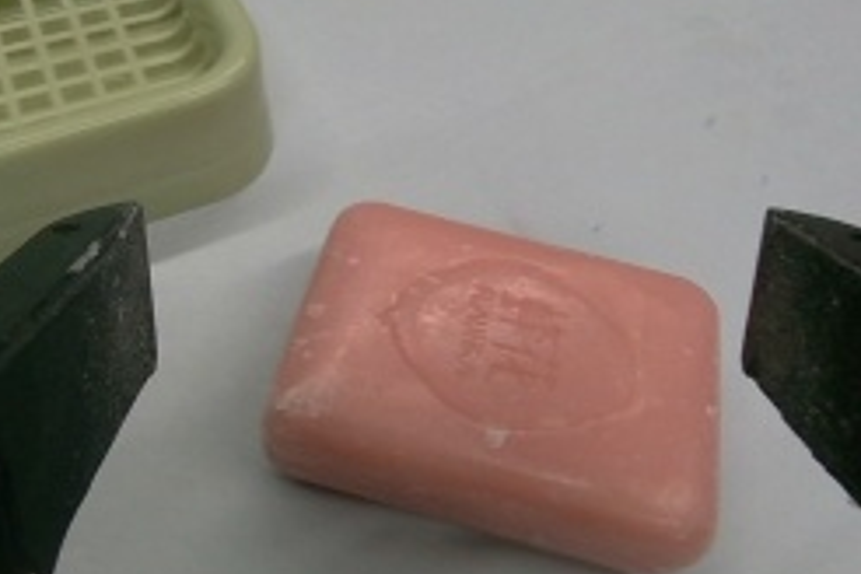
So how far away from us is the pink soap bar in this picture? Roughly is fine. -> 13 centimetres.
How wide should I open the fingers to get around the pink soap bar? Roughly is fine. -> 5 centimetres.
The pink soap bar length? Roughly is fine. -> 7 centimetres.
